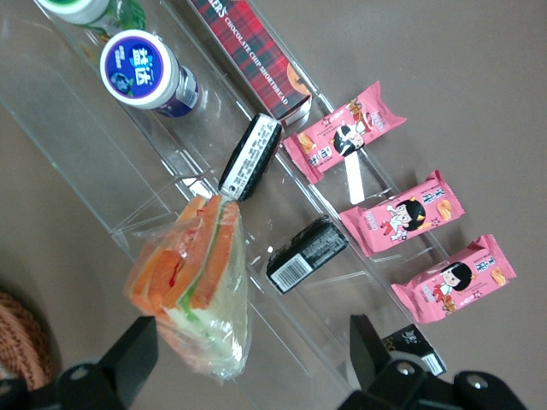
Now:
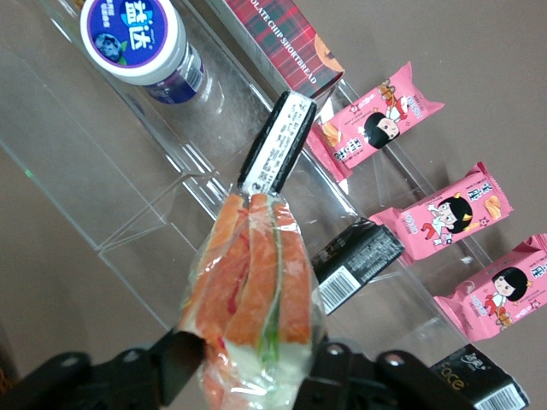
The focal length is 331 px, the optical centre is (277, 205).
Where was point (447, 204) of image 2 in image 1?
[403, 206]
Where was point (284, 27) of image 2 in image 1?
[262, 58]
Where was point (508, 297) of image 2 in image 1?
[454, 287]
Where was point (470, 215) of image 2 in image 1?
[423, 216]
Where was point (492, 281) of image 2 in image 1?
[441, 273]
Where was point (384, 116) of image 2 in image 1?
[351, 129]
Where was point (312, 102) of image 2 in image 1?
[277, 123]
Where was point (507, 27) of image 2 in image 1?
[476, 47]
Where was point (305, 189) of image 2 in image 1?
[287, 188]
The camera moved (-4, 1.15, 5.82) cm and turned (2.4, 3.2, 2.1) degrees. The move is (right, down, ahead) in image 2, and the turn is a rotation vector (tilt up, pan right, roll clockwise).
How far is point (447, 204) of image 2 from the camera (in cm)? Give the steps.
In image 1: (403, 206)
Lens distortion: small
Corrected for the turn = (403, 206) rotated by (-2.4, -3.2, -2.1) degrees = (383, 216)
Shift in x = 383 - 447 = -64 px
Pixels from centre = 383 - 277 = 106 px
Depth = (focal length * move right - pixels from centre * move ahead) / shift = (331 * (-4) - 106 * 5.82) / (-64) = (-1324 - 616.92) / (-64) = -1940.92 / (-64) = 30.3 cm
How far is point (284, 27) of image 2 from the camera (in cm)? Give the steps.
In image 1: (262, 58)
Lens distortion: small
Corrected for the turn = (262, 58) rotated by (-2.4, -3.2, -2.1) degrees = (239, 75)
Shift in y = 75 - 27 = 48 px
Pixels from centre = 75 - 205 = -130 px
Depth = (focal length * move down - pixels from centre * move ahead) / shift = (331 * 1.15 - (-130) * 5.82) / 48 = (380.65 - (-756.6)) / 48 = 1137.25 / 48 = 23.7 cm
